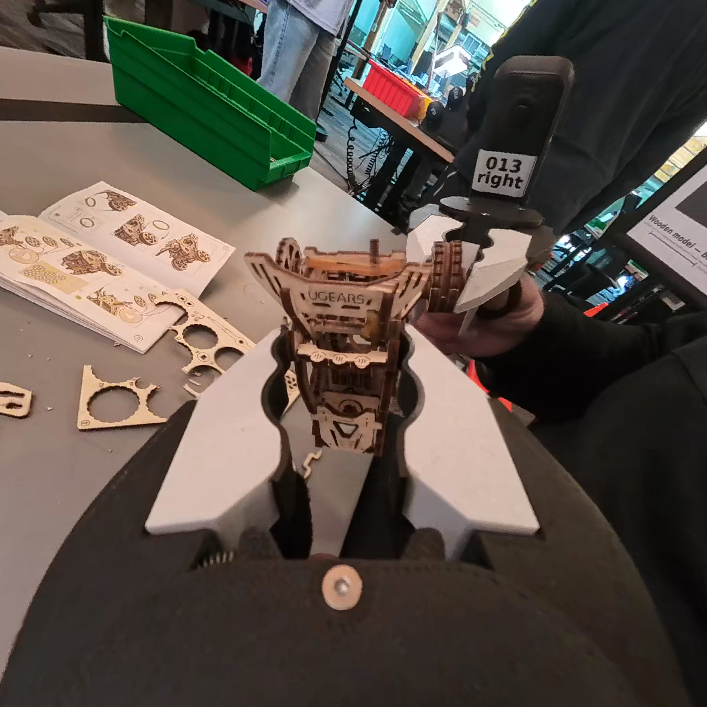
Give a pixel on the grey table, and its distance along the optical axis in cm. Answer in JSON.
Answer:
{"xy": [41, 498], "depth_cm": 18.7}

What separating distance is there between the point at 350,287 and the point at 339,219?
2.062 feet

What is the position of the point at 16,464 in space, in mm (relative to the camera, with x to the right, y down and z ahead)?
(-208, 69, 191)

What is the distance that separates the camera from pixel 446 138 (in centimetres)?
168.9

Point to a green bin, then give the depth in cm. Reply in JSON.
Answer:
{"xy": [208, 109], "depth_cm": 50.5}

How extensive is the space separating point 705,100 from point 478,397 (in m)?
1.271

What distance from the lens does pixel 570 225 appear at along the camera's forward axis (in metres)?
1.160

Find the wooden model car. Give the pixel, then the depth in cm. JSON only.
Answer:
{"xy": [344, 343], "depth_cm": 12.3}

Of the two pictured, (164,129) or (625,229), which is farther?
(625,229)

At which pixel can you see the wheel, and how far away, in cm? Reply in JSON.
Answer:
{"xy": [444, 276], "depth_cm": 14.0}

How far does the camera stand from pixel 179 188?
46.9cm

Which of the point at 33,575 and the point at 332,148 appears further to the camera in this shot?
the point at 332,148

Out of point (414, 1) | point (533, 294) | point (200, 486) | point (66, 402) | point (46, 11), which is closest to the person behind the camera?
point (200, 486)

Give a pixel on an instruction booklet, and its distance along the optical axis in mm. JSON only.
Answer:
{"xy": [95, 260], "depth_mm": 302}

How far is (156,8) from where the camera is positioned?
2.210 meters

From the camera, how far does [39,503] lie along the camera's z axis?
185 mm

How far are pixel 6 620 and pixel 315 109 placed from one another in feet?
6.953

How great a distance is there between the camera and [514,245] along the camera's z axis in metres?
0.194

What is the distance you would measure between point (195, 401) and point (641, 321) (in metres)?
1.755

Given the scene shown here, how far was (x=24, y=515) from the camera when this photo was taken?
0.179 metres

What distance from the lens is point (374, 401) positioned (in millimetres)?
137

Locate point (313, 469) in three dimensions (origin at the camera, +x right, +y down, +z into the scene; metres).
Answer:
(-0.037, 0.105, 0.286)
